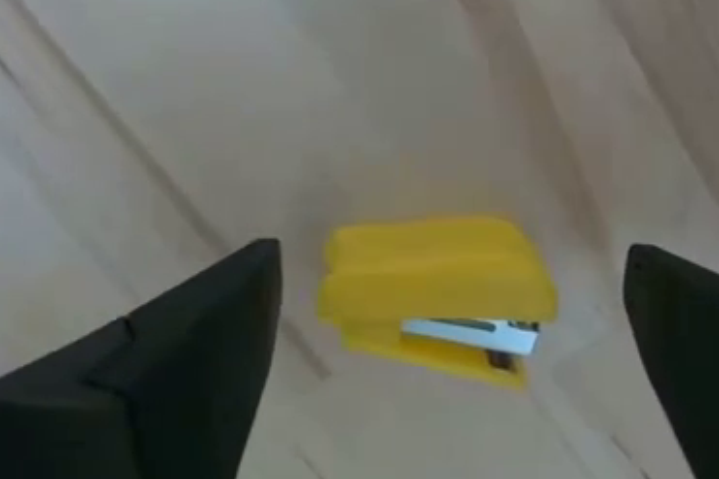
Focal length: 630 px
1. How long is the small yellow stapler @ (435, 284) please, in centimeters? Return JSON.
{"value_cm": 3.7}
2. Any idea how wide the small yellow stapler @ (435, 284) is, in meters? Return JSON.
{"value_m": 0.025}
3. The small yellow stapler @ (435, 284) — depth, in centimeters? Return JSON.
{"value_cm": 9.6}
